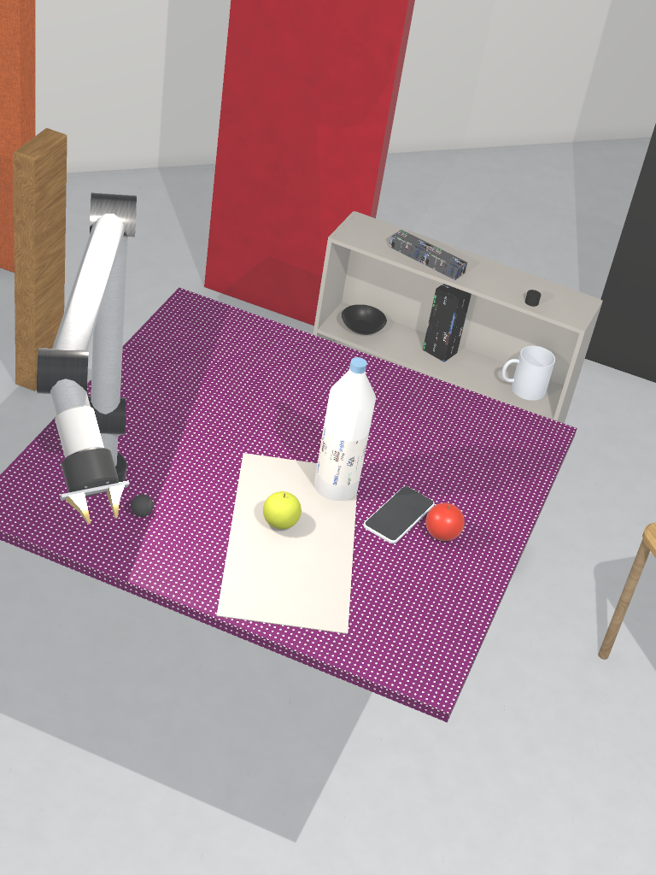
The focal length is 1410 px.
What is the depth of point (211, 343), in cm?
311.7
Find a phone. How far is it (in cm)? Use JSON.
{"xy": [399, 514], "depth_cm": 276.1}
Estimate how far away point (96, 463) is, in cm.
212.6
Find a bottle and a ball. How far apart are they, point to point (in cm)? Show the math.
Bottle: at (345, 434), depth: about 266.7 cm
Ball: at (142, 505), depth: about 264.3 cm
Gap in the image plane: about 40.5 cm
Depth gap = 266.7 - 264.3 = 2.4 cm
Straight-line distance = sqrt(gap in the image plane^2 + depth gap^2) = sqrt(40.5^2 + 2.4^2) = 40.6 cm
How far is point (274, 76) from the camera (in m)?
4.22
